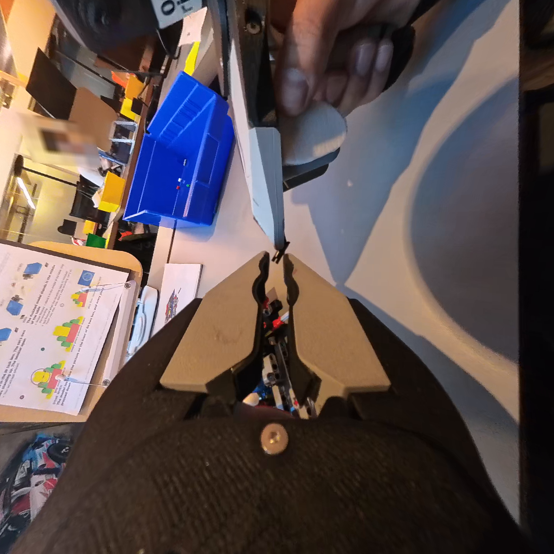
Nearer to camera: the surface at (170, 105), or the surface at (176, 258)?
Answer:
the surface at (170, 105)
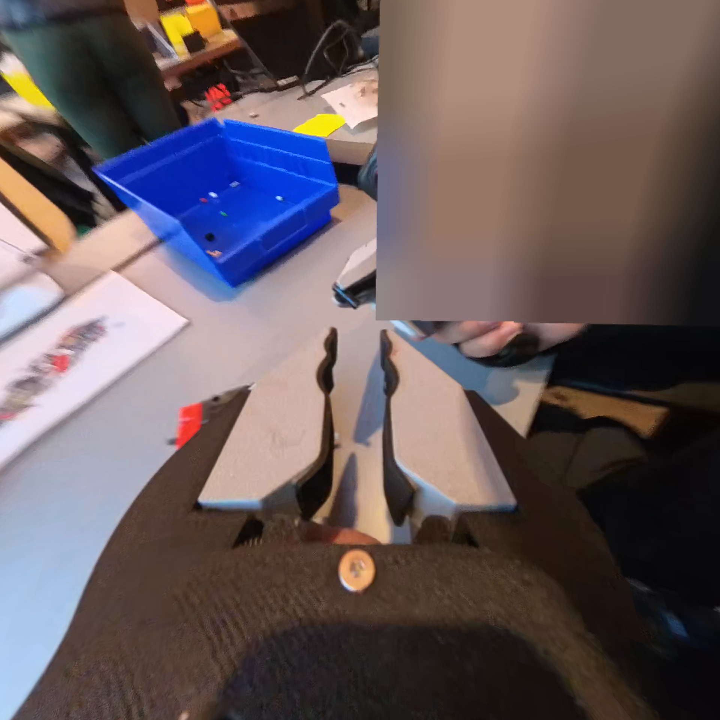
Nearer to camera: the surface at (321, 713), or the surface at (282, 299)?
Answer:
the surface at (321, 713)
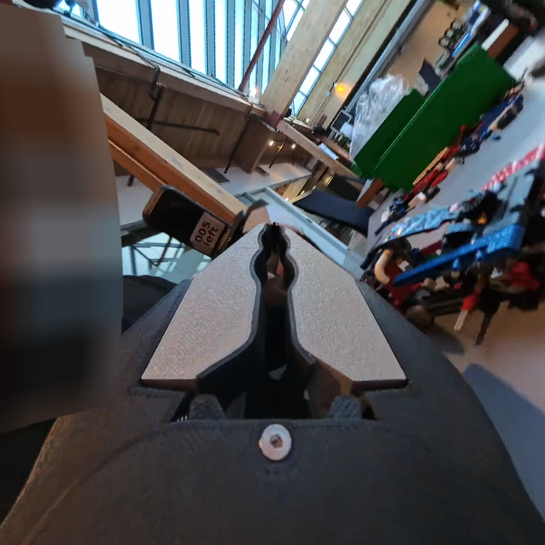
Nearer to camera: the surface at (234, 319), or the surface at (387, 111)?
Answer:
the surface at (234, 319)
